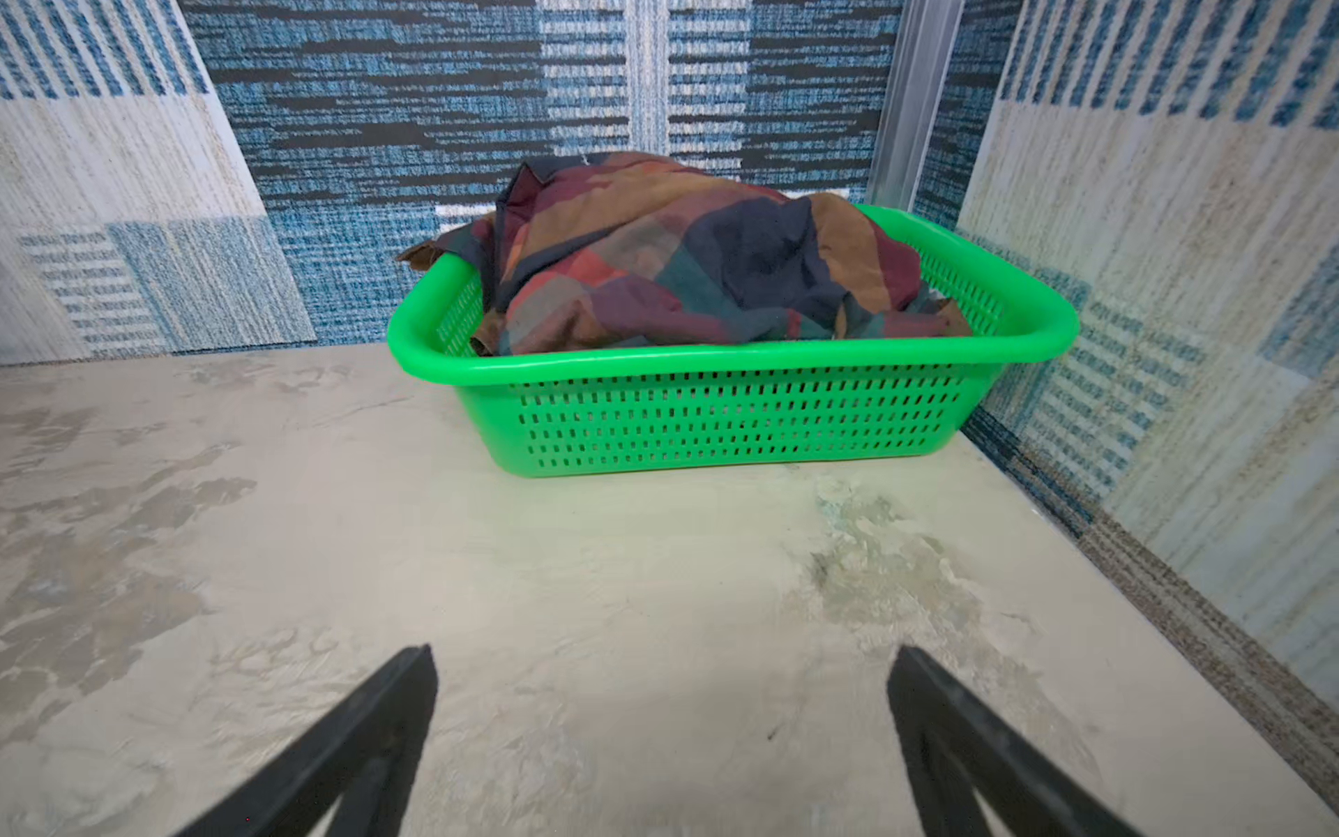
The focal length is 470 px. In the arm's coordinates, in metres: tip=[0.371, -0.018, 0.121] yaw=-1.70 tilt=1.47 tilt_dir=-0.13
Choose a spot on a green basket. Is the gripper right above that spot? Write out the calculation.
Green basket: at (724, 420)
Going straight down, the gripper lands: below the image
Gap right in the image ~ 0.038 m
Gap up in the image ~ 0.167 m
Image right, in the arm's axes = (cos(yaw), sin(yaw)) = (cos(-1.70), sin(-1.70)) = (-0.129, -0.992)
Image up, in the arm's axes = (-sin(yaw), cos(yaw)) = (0.992, -0.129)
Move = gap right * image right + gap up * image up = 0.038 * (-0.129, -0.992) + 0.167 * (0.992, -0.129) = (0.161, -0.059) m
Target = tip + move = (0.371, -0.018) + (0.161, -0.059) = (0.532, -0.077) m
Distance to move = sqrt(0.161**2 + (-0.059)**2) = 0.171 m
Lined up (within 0.02 m)? 0.171 >= 0.02, so no
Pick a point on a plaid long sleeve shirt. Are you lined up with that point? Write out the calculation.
Plaid long sleeve shirt: at (689, 267)
Going straight down, the gripper lands: below the image
Gap right in the image ~ 0.018 m
Gap up in the image ~ 0.192 m
Image right, in the arm's axes = (cos(yaw), sin(yaw)) = (cos(-1.70), sin(-1.70)) = (-0.129, -0.992)
Image up, in the arm's axes = (-sin(yaw), cos(yaw)) = (0.992, -0.129)
Move = gap right * image right + gap up * image up = 0.018 * (-0.129, -0.992) + 0.192 * (0.992, -0.129) = (0.188, -0.043) m
Target = tip + move = (0.371, -0.018) + (0.188, -0.043) = (0.559, -0.061) m
Distance to move = sqrt(0.188**2 + (-0.043)**2) = 0.193 m
Lined up (within 0.02 m)? 0.193 >= 0.02, so no
